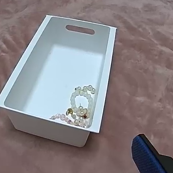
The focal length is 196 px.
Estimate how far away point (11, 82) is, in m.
0.361
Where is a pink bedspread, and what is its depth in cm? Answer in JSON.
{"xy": [168, 63], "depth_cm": 49.3}
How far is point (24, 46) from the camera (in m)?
0.559
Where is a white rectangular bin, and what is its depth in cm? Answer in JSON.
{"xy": [25, 69], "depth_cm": 40.1}
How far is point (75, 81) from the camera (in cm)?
48.4
